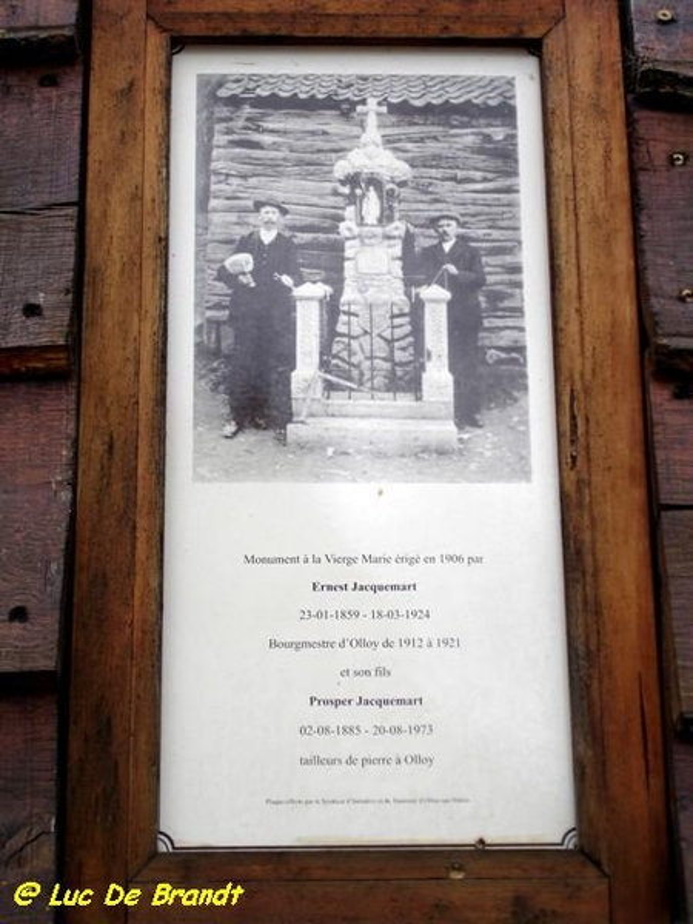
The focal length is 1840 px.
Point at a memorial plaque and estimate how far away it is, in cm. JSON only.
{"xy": [364, 478], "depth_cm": 96.5}
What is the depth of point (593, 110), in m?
1.009
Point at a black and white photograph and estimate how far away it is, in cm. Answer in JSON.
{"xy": [358, 277], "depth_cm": 99.3}
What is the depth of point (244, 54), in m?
1.024
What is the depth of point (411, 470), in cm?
96.7
